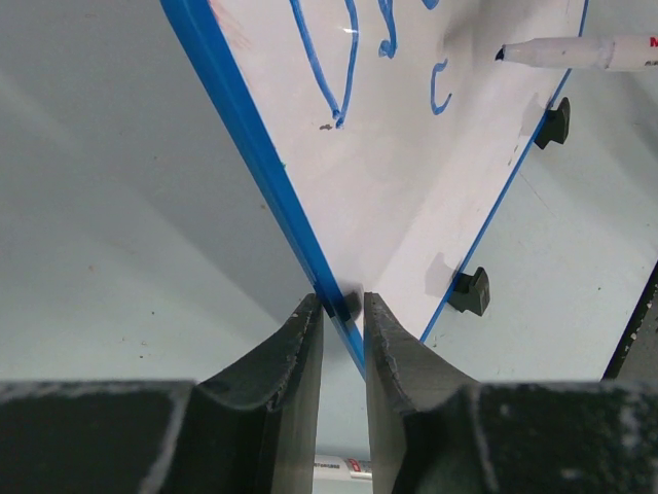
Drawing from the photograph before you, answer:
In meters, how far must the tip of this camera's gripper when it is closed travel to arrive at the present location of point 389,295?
0.03

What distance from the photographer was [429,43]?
135mm

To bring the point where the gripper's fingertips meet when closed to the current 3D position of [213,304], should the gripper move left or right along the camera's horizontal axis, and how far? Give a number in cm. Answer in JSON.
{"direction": "left", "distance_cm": 6.1}

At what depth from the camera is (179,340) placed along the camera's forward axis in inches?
8.19

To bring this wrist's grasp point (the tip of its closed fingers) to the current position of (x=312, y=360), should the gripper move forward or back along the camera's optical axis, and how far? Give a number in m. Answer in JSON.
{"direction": "back", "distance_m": 0.046}

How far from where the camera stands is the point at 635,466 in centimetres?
2.8

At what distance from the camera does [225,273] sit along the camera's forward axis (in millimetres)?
222

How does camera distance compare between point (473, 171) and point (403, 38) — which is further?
point (473, 171)

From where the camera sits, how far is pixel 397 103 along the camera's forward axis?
5.13 inches

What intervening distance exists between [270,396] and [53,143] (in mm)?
199

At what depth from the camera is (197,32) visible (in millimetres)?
73

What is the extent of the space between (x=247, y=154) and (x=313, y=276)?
0.04 meters

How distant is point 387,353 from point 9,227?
185 mm

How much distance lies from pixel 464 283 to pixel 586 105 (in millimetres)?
223

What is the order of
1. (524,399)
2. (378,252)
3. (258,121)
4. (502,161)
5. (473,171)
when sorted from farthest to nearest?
(502,161)
(473,171)
(378,252)
(258,121)
(524,399)

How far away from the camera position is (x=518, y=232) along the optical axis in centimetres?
29.5

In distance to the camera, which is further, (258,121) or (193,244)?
(193,244)

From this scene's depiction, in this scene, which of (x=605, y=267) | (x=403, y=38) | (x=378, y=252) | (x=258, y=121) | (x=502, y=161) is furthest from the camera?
(x=605, y=267)

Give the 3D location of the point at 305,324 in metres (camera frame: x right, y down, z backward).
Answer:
(-0.006, 0.020, -0.112)

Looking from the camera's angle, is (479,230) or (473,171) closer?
(473,171)

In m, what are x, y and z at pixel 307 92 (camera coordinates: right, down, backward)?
(-0.005, -0.034, -0.097)

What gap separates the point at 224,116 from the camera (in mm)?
85

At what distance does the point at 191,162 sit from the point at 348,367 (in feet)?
0.44

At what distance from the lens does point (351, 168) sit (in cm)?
12.1

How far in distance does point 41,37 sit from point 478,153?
0.719 feet

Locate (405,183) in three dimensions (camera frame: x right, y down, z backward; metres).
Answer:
(0.027, -0.022, -0.152)

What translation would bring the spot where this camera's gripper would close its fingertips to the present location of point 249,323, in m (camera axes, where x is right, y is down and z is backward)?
(-0.044, 0.019, -0.072)
